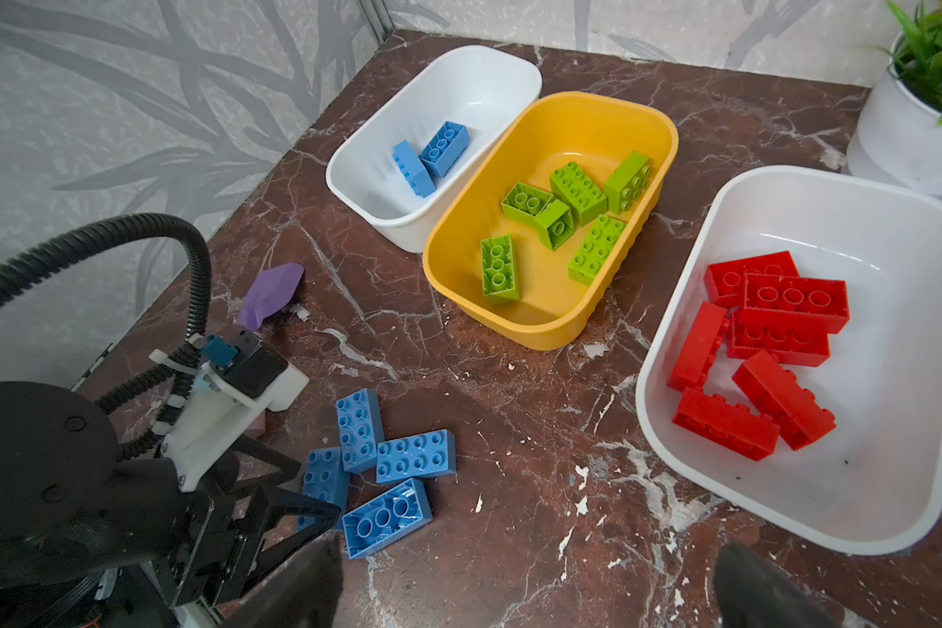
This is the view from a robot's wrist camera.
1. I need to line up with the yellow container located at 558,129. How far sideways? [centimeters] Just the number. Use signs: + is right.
4.4
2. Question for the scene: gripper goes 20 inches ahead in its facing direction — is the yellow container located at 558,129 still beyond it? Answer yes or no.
No
